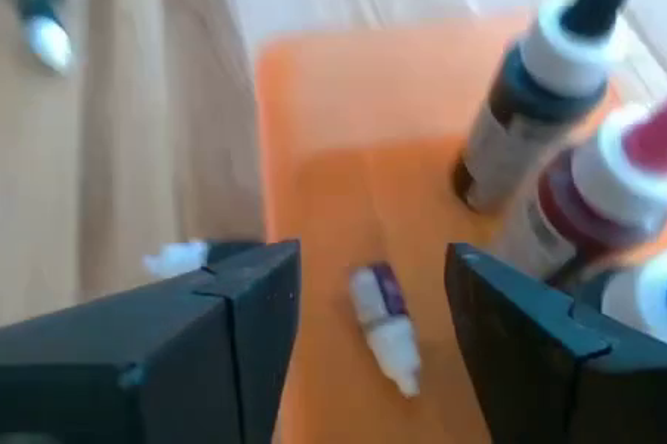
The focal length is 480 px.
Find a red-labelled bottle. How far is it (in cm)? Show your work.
Position in the image: (613, 185)
Opposite edges: (592, 139), (662, 229)
Size in the image = √((662 − 592)² + (229 − 139)²) = 114 px
Real size ≈ 3.1 cm
Depth = focal length × real size ÷ size in the image = 480 × 3.1 ÷ 114 = 13.1 cm
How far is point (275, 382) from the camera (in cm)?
8.1
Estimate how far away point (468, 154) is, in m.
0.201
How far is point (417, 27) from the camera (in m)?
0.277
